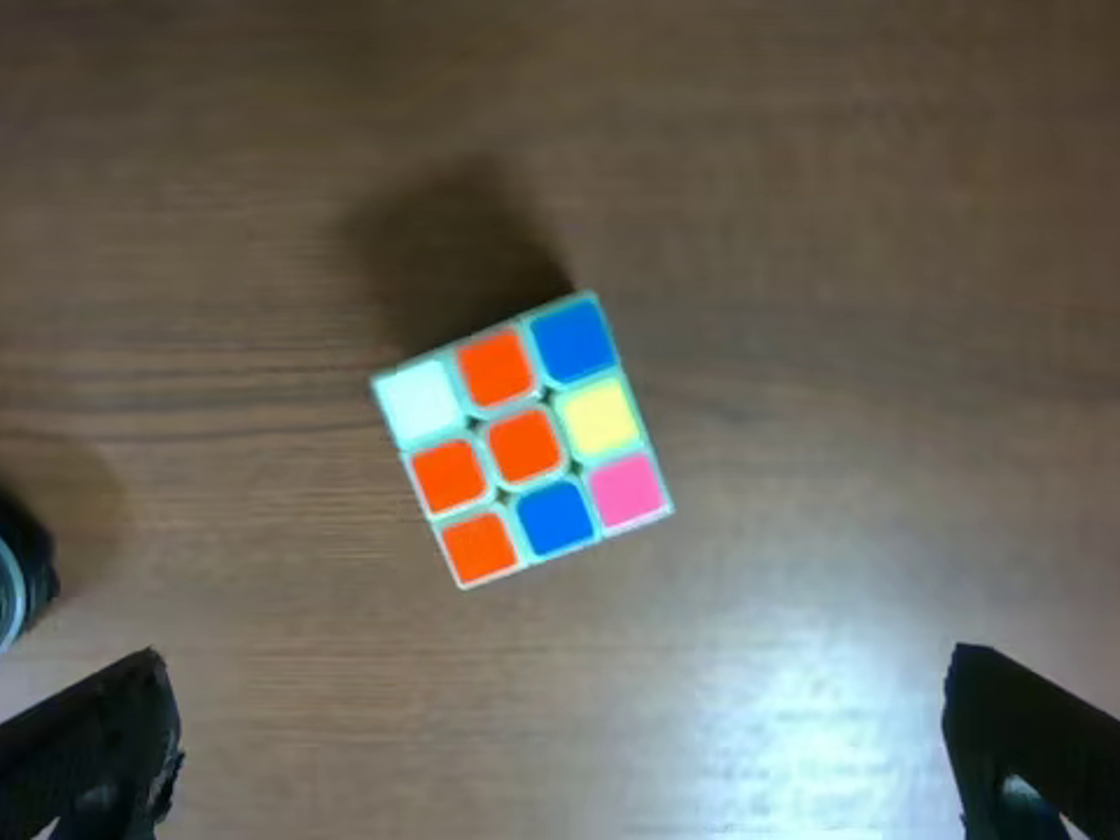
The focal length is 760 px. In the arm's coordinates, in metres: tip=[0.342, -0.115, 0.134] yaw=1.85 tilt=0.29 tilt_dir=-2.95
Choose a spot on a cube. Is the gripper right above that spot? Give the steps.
Cube: pixel (512, 411)
Going straight down, the gripper lands at: (531, 513)
Error right in the picture ≈ -0.005 m
Error up in the picture ≈ 0.024 m
Picture right, in the arm's axes = (cos(yaw), sin(yaw)) = (cos(1.85), sin(1.85)) = (-0.276, 0.961)
Picture up, in the arm's axes = (-sin(yaw), cos(yaw)) = (-0.961, -0.276)
Move = error right * picture right + error up * picture up = -0.005 * (-0.276, 0.961) + 0.024 * (-0.961, -0.276) = (-0.022, -0.011) m
Goal = tip + move = (0.342, -0.115) + (-0.022, -0.011) = (0.320, -0.126) m
Distance to move = sqrt((-0.022)^2 + (-0.011)^2) = 0.025 m
Lined up (within 0.02 m)? 0.025 >= 0.02, so no
